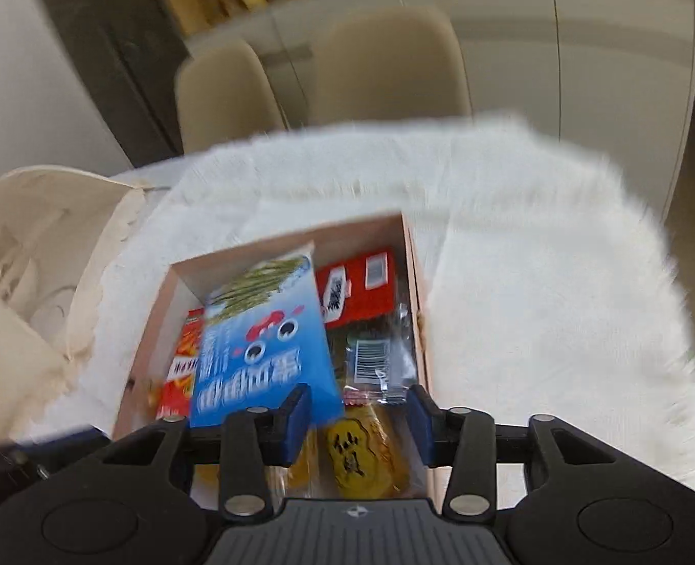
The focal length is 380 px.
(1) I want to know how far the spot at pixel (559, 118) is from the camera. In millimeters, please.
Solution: 923 millimeters
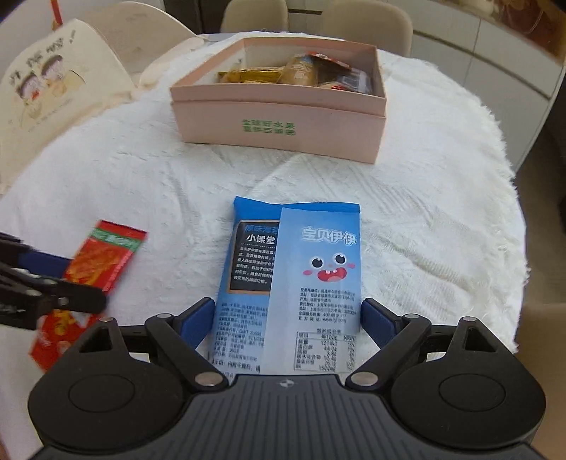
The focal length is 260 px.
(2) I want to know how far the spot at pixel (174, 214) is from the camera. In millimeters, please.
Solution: 199 millimeters
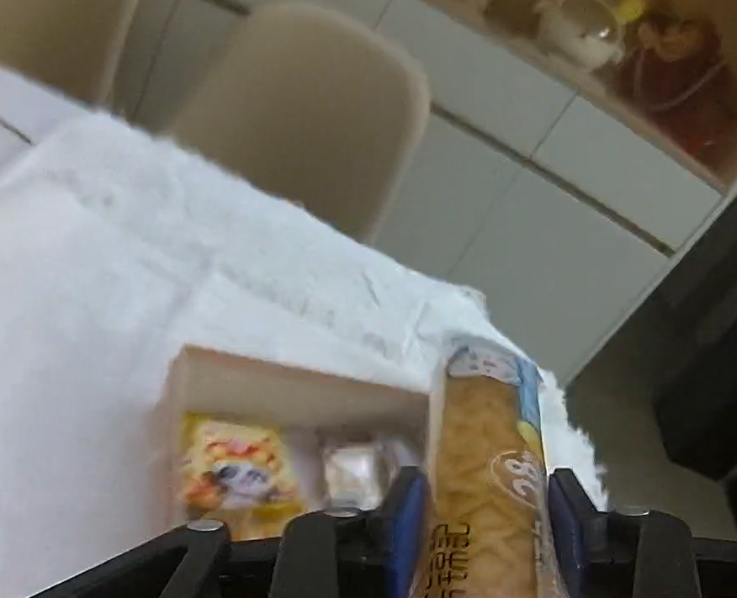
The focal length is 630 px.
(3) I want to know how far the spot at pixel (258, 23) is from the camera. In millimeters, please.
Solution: 963 millimeters
